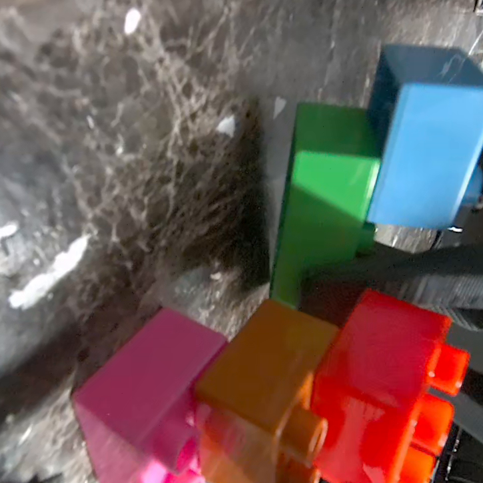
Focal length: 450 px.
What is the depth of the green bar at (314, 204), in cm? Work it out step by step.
Real size: about 2.0 cm
Edge pixels: (283, 199), (366, 214)
Size in the image = sqrt((366 - 283)^2 + (214 - 199)^2) = 84 px
Distance from the camera = focal length * real size / size in the image = 450 * 2.0 / 84 = 10.7 cm
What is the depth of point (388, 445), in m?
0.090
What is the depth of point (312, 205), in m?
0.112
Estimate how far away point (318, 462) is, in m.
0.099
